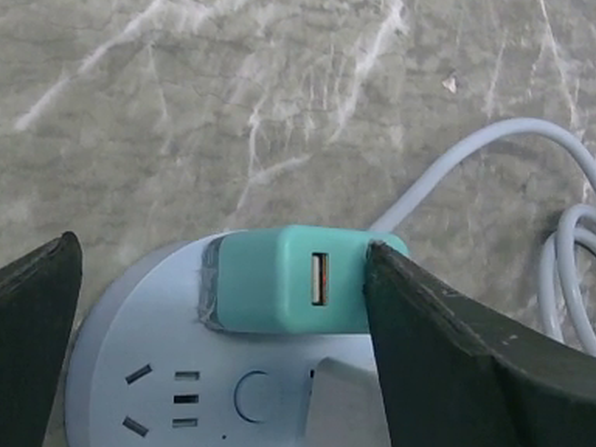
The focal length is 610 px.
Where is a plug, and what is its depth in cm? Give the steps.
Position in the image: (291, 278)
Opposite edges: (303, 225), (303, 332)
Apparent size = 332 - 225 = 107 px
Real size: about 2.5 cm
Distance = focal length * real size / apparent size = 610 * 2.5 / 107 = 14.3 cm
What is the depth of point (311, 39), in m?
0.253
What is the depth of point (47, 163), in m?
0.193
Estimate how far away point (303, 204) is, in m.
0.236
